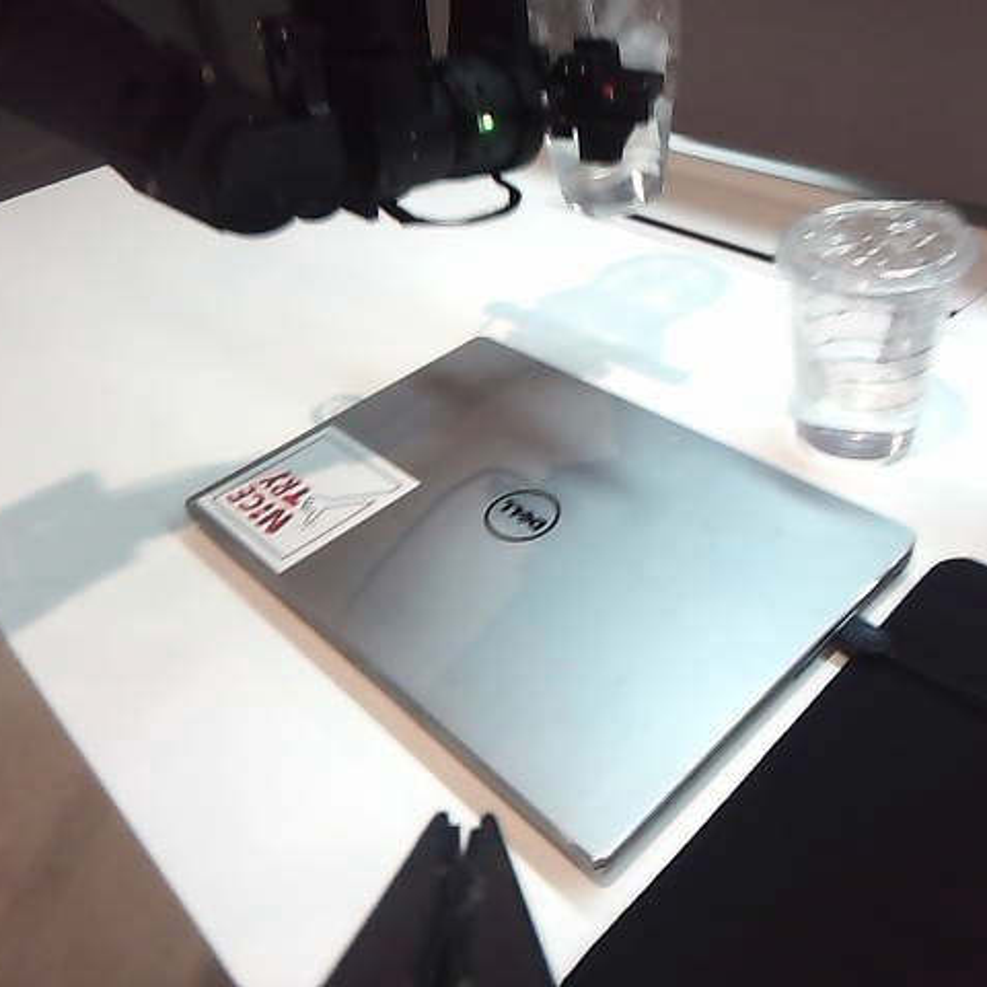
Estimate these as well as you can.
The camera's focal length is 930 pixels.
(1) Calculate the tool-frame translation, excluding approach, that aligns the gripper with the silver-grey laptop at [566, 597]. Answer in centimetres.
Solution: Right 0.8 cm, then down 19.5 cm.
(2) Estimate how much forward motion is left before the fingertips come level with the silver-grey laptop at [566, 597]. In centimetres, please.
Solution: Approx. 29.2 cm.
